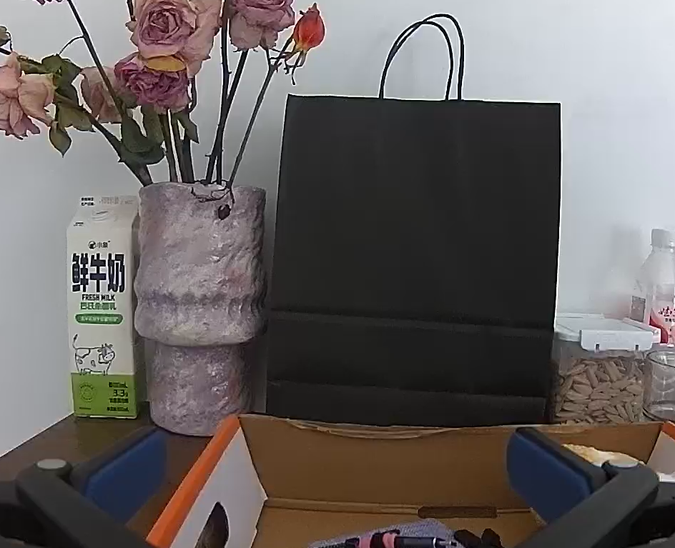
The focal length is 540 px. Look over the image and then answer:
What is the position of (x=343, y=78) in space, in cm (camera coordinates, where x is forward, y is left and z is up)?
(56.6, -0.7, 21.7)

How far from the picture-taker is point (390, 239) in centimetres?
46.6

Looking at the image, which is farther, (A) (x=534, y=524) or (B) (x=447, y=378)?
(B) (x=447, y=378)

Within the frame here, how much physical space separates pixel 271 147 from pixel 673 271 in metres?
0.47

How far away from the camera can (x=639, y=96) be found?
534mm

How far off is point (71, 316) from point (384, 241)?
32.7 cm

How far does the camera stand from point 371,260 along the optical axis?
468mm

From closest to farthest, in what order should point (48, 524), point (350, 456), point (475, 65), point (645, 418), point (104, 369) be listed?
point (48, 524), point (350, 456), point (645, 418), point (104, 369), point (475, 65)

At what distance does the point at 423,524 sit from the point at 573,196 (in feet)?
1.30

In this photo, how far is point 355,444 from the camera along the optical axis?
35.3 cm

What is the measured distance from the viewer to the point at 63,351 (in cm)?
62.0

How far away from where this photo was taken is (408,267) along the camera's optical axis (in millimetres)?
464

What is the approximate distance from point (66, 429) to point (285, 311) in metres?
0.26

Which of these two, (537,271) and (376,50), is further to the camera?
(376,50)

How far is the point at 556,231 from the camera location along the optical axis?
435mm

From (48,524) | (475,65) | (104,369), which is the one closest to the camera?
(48,524)

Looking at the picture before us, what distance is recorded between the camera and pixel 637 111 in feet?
1.76

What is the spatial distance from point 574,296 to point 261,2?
0.44 metres

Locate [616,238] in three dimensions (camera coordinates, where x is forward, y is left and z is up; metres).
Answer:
(0.549, -0.316, 0.043)

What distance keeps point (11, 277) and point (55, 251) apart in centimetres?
8.6

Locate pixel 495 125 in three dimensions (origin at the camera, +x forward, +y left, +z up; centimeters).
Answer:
(44.6, -13.9, 13.2)

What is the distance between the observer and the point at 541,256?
440 millimetres

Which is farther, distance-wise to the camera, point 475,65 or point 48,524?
point 475,65
